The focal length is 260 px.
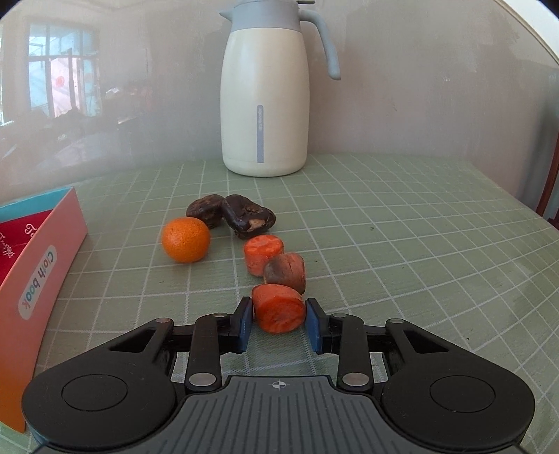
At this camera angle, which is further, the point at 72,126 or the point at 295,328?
the point at 72,126

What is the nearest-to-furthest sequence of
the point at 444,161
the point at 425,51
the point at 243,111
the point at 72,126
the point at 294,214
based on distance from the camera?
the point at 294,214 < the point at 243,111 < the point at 72,126 < the point at 425,51 < the point at 444,161

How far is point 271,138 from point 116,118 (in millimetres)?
296

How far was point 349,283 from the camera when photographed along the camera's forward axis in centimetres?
19.0

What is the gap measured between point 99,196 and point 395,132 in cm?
54.5

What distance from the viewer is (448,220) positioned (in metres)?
0.272

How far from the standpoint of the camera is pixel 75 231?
8.11 inches

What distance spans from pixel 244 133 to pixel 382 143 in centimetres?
30.6

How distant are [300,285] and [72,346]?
16.5 centimetres

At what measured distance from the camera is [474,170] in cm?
46.7

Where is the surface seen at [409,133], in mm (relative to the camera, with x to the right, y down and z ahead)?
(273, -227, 470)

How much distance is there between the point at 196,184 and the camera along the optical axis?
33.4 centimetres

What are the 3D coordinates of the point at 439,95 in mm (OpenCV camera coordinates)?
(351, -319, 429)

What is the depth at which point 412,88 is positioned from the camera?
0.416 metres

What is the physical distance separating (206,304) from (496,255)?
0.968ft

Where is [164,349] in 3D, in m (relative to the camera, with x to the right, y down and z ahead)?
(-0.039, 0.036, 0.076)

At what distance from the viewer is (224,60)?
0.938ft

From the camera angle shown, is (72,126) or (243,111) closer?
(243,111)

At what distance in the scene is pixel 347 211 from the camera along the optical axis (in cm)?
27.9

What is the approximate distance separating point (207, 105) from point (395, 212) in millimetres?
341

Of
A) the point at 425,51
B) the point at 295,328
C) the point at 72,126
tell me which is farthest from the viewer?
the point at 425,51

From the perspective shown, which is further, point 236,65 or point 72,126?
point 72,126

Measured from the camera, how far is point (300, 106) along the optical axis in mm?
315
